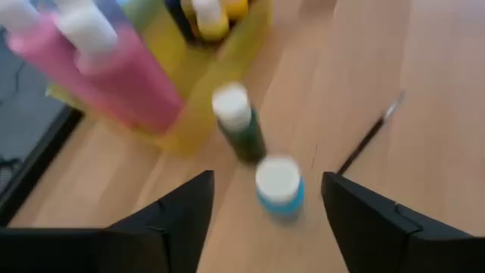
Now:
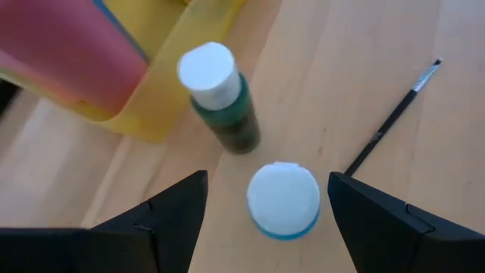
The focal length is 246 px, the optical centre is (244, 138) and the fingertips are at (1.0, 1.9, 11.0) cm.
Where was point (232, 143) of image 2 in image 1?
[245, 156]
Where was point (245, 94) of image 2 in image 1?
[255, 120]
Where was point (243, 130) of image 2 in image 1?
[253, 146]
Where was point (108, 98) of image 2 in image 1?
[158, 123]
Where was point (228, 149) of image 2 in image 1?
[241, 161]
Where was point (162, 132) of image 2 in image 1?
[192, 149]
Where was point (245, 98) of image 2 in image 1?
[255, 123]
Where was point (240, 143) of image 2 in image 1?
[250, 156]
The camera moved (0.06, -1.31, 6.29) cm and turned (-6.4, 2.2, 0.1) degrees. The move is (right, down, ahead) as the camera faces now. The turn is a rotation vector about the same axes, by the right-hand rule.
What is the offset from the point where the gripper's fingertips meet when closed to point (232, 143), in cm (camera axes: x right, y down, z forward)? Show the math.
In image 1: (245, 156)
Lens distortion: small
Without the rotation = (245, 156) rotated by (6.4, -2.2, -0.1) degrees = (236, 128)
Parallax in y = 128 - 143 = -15 px
Pixels from centre = 128 - 138 = -10 px
Depth = (focal length × move down - pixels from centre × move ahead) / parallax = (246 × (-1.31) - (-10) × 6.29) / (-15) = (-322.26 - (-62.9)) / (-15) = -259.36 / (-15) = 17.3 cm
Right of the camera = (x - centre x) × depth / focal length = (232 - 244) × 17.3 / 246 = -0.8 cm
Down from the camera = (y - centre y) × depth / focal length = (143 - 138) × 17.3 / 246 = 0.4 cm
Offset = (right, down, depth) - fingertips = (-0.8, 0.4, 17.3) - (1.0, 1.9, 11.0) = (-1.8, -1.5, 6.3) cm
Between the fingers? no
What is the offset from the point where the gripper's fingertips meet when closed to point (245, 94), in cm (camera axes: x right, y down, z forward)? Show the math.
In image 1: (255, 120)
Lens distortion: small
Without the rotation = (255, 120) rotated by (6.4, -2.2, -0.1) degrees = (246, 92)
Parallax in y = 92 - 94 = -2 px, too small to triangulate
Depth by eye ≈ 13.4 cm
Right of the camera = (x - centre x) × depth / focal length = (245 - 244) × 13.4 / 246 = 0.1 cm
Down from the camera = (y - centre y) × depth / focal length = (94 - 138) × 13.4 / 246 = -2.4 cm
Offset = (right, down, depth) - fingertips = (0.1, -2.4, 13.4) - (1.0, 1.9, 11.0) = (-0.9, -4.3, 2.4) cm
Between the fingers? no
